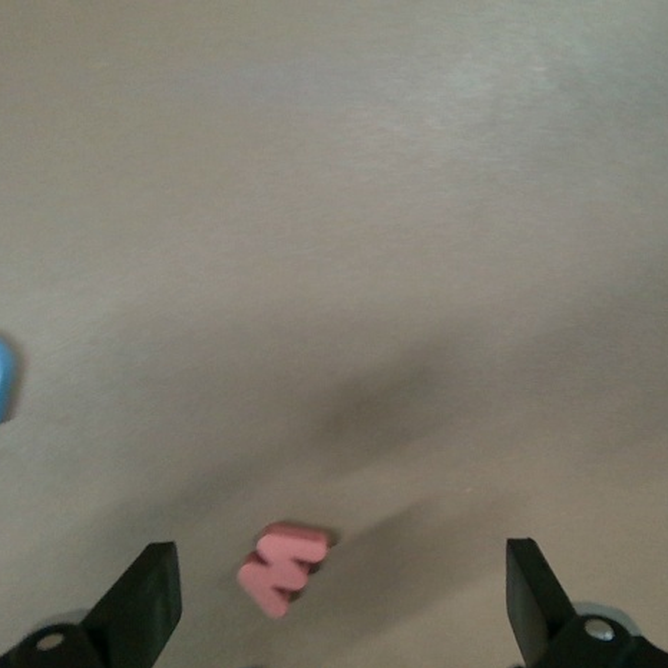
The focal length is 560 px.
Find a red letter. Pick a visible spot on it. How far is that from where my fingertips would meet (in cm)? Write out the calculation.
Where the fingertips would meet: at (343, 548), depth ≈ 16.4 cm
Red letter: at (284, 566), depth ≈ 20.7 cm
Forward = object depth − fingertip depth = 20.7 − 16.4 = 4.3 cm
Right of the fingertips ≈ -2.5 cm
Down from the fingertips ≈ 2.3 cm
Straight-line distance = √(forward² + right² + down²) = √(4.3² + (-2.5)² + 2.3²) = 5.5 cm
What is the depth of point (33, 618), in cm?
21.5
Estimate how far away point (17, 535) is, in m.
0.208
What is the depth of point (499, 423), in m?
0.208
